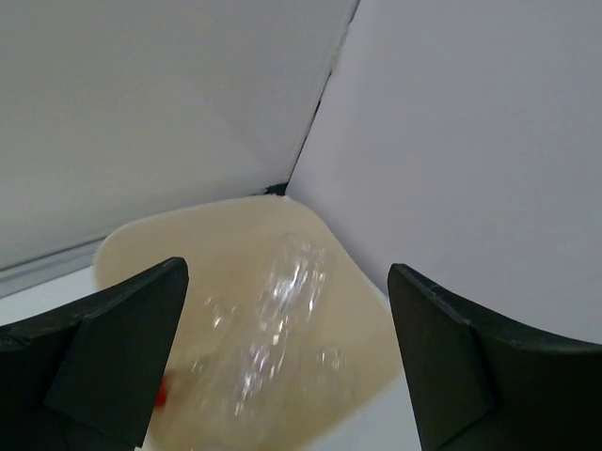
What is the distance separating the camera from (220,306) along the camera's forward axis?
16.80 inches

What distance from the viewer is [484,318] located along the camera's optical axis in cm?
8.8

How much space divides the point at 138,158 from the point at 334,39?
36.7 centimetres

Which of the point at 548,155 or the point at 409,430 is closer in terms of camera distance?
the point at 548,155

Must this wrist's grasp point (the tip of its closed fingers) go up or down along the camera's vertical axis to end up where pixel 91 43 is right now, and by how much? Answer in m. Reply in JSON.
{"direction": "up", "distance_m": 0.207}

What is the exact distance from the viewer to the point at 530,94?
1.482ft

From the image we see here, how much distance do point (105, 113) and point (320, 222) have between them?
0.294m

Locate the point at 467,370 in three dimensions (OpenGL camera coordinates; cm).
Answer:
(3.6, -3.0, -7.9)

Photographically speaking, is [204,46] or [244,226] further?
[204,46]

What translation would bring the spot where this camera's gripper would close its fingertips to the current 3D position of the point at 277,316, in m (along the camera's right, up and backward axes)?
(-0.022, -0.085, -0.283)

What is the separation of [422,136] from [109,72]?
1.430ft

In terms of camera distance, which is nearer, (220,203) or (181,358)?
(220,203)

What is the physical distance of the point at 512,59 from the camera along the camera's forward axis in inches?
17.92

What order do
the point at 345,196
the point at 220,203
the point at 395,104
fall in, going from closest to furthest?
the point at 220,203 → the point at 395,104 → the point at 345,196

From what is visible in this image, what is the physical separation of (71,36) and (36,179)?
0.179 meters

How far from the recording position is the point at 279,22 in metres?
0.511

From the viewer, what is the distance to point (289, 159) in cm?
77.8

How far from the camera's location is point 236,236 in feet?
1.221

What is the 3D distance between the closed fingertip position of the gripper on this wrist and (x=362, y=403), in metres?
0.192

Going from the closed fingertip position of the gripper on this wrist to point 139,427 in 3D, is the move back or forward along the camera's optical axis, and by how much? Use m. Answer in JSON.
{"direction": "back", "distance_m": 0.040}

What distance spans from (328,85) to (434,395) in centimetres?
65.7

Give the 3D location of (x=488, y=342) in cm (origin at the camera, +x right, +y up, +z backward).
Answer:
(3.6, -2.2, -7.1)

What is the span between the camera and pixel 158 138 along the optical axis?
1.694 ft

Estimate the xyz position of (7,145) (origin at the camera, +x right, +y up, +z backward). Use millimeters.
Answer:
(-313, 90, -390)

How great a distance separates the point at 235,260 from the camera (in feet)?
1.298

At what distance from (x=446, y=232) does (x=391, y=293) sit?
1.593ft

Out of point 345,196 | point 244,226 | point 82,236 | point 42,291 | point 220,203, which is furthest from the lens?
point 345,196
